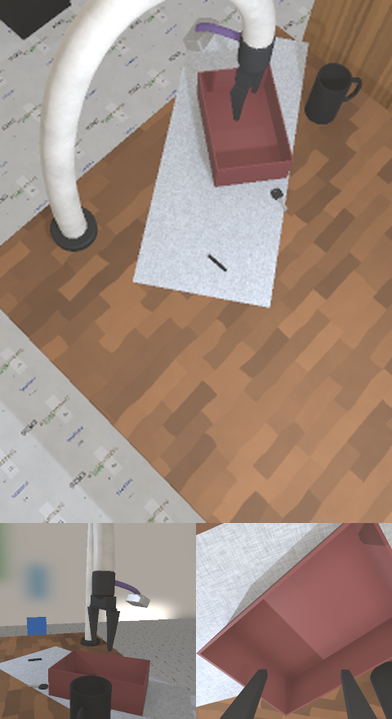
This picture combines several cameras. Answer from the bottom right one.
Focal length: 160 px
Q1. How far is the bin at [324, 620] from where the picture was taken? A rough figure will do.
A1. roughly 0.24 m

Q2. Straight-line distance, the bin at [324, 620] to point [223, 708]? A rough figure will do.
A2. roughly 0.30 m

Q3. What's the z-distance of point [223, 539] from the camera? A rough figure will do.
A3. roughly 0.21 m

